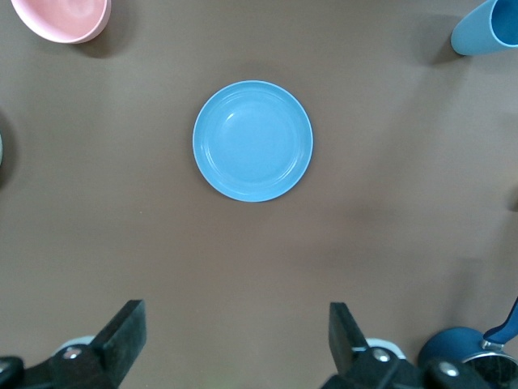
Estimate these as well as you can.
the blue plate near x=252, y=137 physical width: 20.1 centimetres
depth reading for the pink plate near x=60, y=20: 48.8 centimetres
